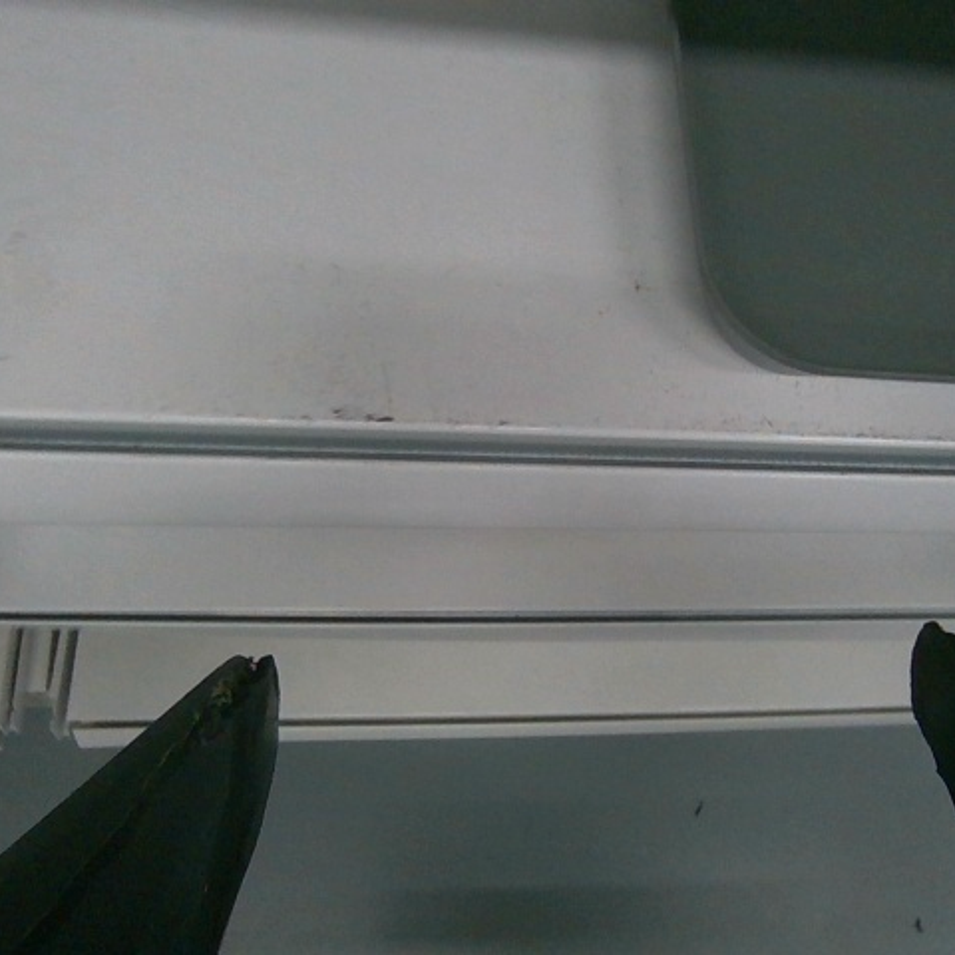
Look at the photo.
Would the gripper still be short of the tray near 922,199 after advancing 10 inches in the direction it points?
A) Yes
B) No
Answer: B
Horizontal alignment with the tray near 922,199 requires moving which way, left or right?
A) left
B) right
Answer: B
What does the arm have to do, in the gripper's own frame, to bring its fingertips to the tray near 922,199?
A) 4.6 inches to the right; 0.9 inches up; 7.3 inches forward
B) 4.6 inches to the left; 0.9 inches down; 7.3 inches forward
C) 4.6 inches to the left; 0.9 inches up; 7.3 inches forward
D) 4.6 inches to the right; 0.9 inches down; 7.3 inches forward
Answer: A
